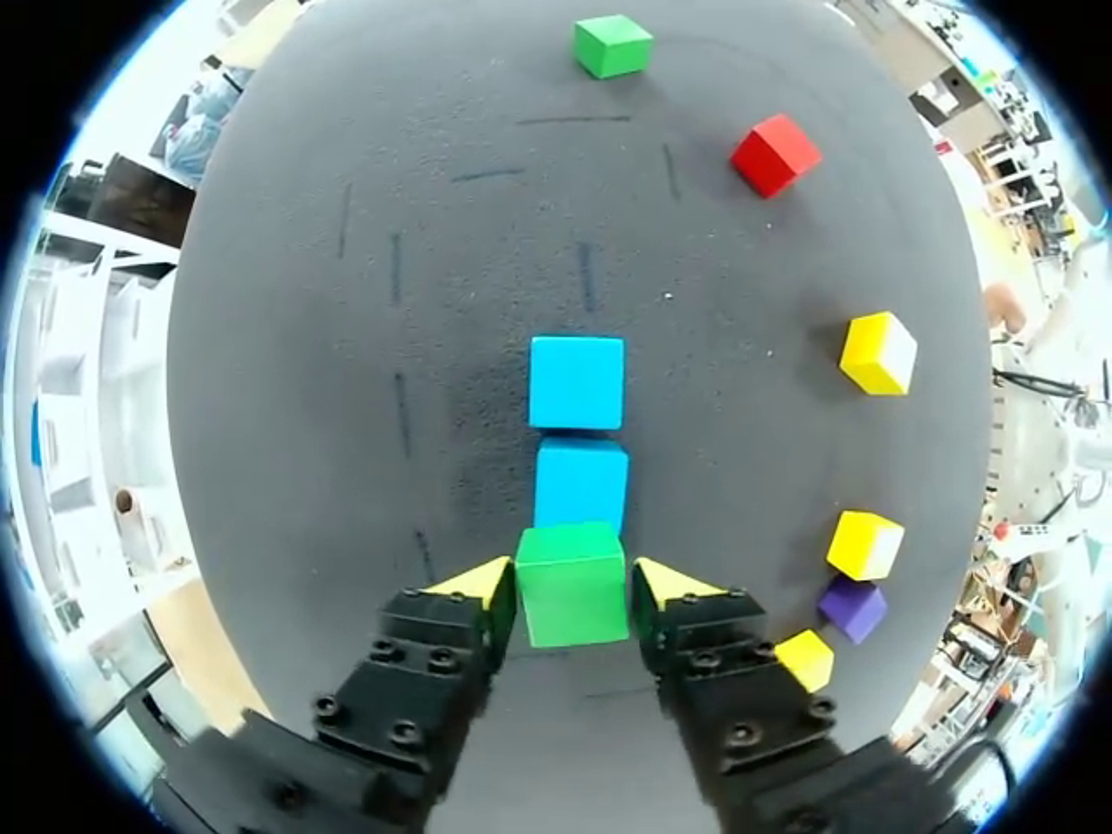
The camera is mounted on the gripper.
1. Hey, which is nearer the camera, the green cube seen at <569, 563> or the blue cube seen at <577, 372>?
green cube
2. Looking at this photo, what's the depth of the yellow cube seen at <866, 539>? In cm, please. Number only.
13.4
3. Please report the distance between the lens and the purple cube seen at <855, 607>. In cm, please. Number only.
13.7
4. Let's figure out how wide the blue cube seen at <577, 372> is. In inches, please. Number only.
1.2
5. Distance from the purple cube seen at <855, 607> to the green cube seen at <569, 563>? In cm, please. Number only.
17.4
